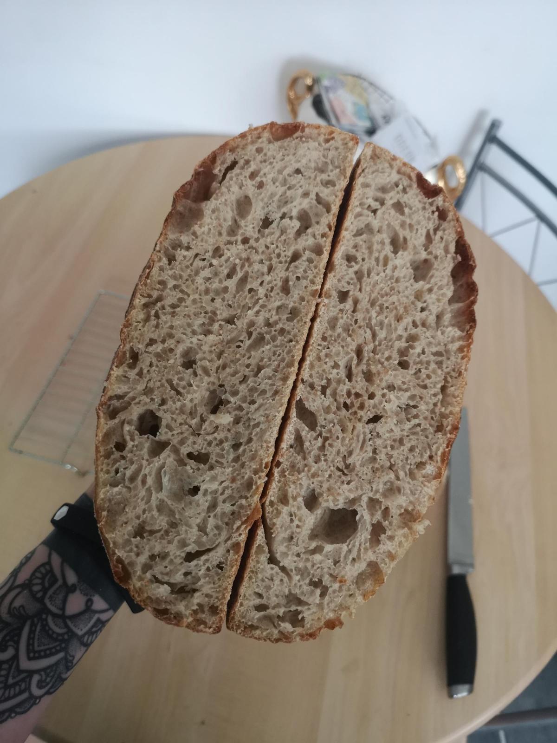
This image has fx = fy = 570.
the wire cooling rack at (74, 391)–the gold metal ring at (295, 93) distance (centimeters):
51
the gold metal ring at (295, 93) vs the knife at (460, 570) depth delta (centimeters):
25
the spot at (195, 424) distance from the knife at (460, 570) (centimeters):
30
